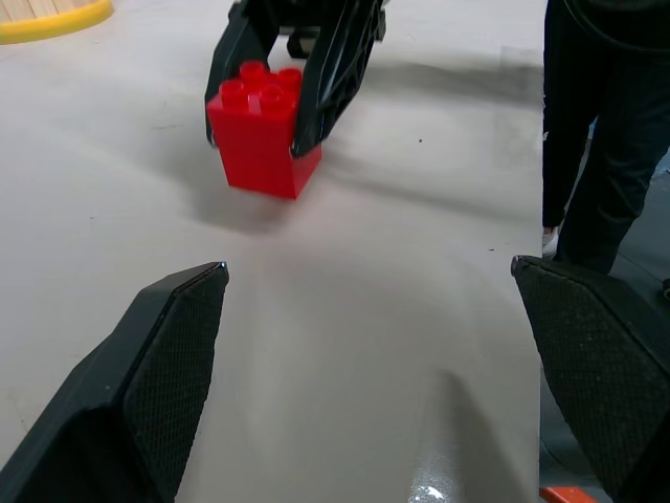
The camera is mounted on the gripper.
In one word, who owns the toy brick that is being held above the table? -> Unknown
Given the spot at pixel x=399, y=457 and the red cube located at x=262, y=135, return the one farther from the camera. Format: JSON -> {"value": "red cube located at x=262, y=135"}
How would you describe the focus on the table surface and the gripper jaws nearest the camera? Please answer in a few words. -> Fairly sharp and clear
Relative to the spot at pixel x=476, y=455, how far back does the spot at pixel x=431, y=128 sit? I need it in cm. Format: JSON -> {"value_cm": 13.3}
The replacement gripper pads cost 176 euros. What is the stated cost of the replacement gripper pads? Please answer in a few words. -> 176 euros
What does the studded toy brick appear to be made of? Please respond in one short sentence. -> It appears to be made of plastic.
